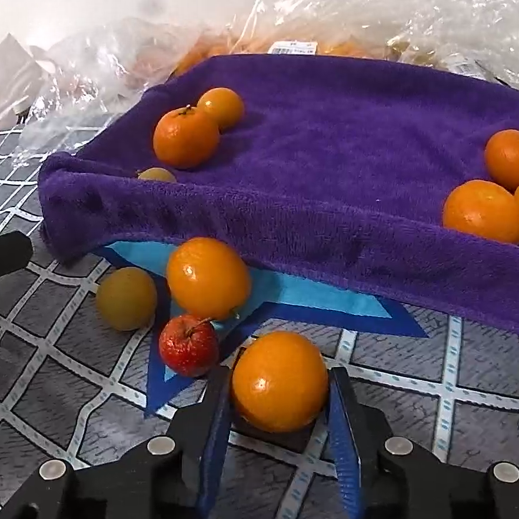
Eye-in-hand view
Would a ruler show the round orange seen at [280, 377] as wider than 0.64 inches?
A: No B: Yes
-> B: Yes
Who's closer to the camera, the purple cloth seen at [332, 180] or the round orange seen at [280, 377]?
A: the purple cloth B: the round orange
-> B: the round orange
